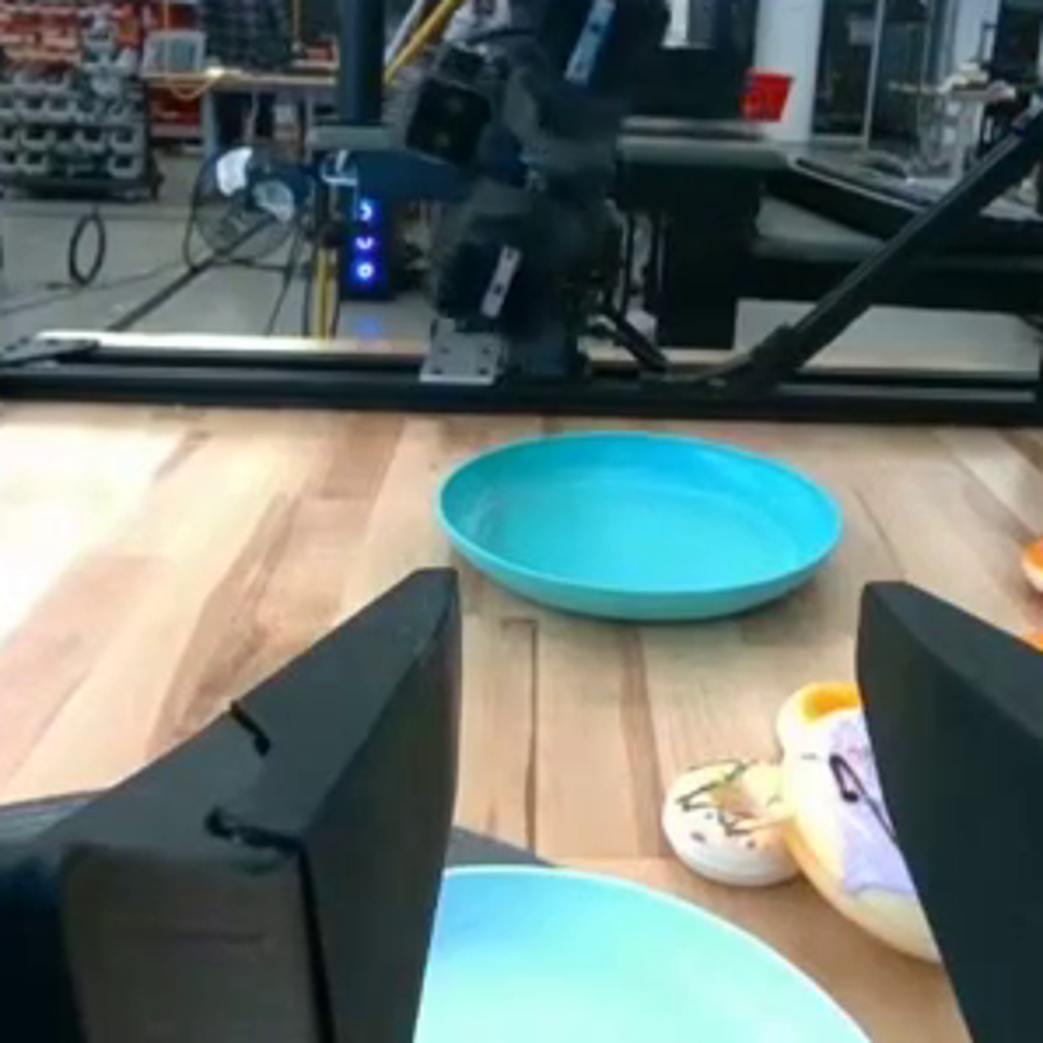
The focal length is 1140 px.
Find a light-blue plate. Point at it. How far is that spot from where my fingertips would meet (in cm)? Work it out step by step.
Where the fingertips would meet: at (678, 631), depth ≈ 11.0 cm
Light-blue plate: at (652, 526), depth ≈ 57.2 cm
Ahead = object depth - fingertip depth = 57.2 - 11.0 = 46.2 cm
Right of the fingertips ≈ 3.0 cm
Down from the fingertips ≈ 2.8 cm
Total distance = √(ahead² + right² + down²) = √(46.2² + 3.0² + 2.8²) = 46.4 cm
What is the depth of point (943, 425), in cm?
74.1
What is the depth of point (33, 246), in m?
4.06
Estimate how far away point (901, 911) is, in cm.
30.5
